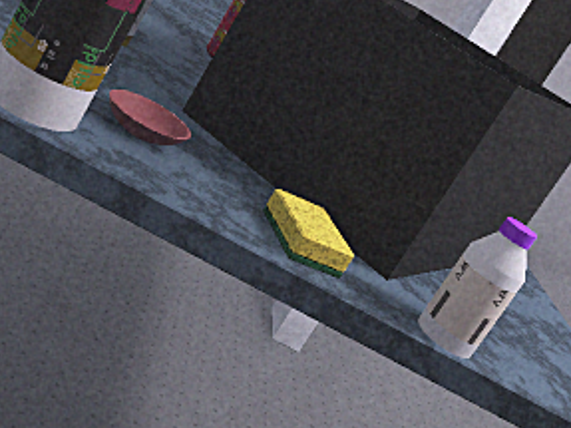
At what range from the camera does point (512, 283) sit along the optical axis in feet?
2.502

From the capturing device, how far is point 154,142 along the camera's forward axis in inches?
31.88

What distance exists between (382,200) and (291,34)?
199 mm

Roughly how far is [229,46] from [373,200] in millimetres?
235

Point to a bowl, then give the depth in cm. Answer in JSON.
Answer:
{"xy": [150, 118], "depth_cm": 86.2}

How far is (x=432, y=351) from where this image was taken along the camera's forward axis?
0.775 m

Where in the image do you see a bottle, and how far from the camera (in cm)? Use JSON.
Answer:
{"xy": [478, 289], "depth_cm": 76.4}

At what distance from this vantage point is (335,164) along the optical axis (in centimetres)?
88.2

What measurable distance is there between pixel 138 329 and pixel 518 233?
1394 mm

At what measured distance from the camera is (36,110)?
27.70 inches

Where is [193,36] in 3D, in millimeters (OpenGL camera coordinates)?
(-144, 278, -1369)

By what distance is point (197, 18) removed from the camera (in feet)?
5.005

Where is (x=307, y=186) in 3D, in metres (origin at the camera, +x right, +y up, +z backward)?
(0.022, 0.028, -0.898)

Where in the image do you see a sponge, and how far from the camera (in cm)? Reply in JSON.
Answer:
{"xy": [307, 233], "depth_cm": 76.0}

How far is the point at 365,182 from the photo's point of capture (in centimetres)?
86.7

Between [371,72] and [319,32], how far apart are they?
0.073m

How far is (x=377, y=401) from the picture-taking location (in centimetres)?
238.6
